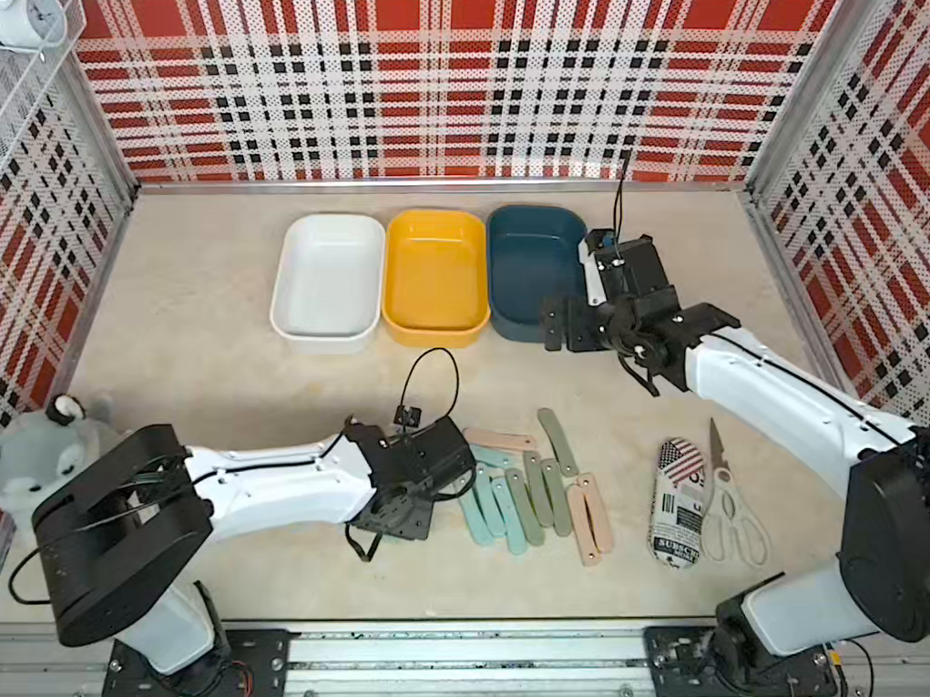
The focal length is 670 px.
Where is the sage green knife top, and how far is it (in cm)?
(546, 416), 95.3 cm
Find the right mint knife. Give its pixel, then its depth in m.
(517, 543), 0.835 m
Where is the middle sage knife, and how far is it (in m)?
(535, 482), 0.881 m
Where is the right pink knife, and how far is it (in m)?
(593, 529), 0.840 m
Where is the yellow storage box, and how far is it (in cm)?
(434, 290), 108.5 cm
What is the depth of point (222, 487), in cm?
48.2
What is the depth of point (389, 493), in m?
0.60
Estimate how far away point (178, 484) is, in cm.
48.1
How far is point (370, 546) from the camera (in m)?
0.72
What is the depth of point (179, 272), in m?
1.12
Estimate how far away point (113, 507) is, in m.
0.48
